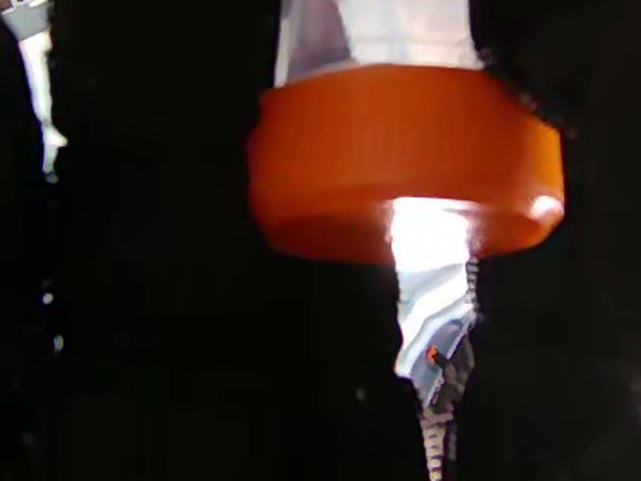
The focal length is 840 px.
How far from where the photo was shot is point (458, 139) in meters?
0.090

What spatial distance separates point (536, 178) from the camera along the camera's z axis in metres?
0.093

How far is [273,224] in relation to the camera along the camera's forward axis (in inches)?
3.71

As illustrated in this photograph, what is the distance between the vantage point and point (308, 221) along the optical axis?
0.306 feet

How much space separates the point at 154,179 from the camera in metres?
0.092

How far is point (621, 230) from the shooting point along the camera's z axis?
67 millimetres

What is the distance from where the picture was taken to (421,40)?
0.324ft

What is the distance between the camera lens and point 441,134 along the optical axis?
90 millimetres
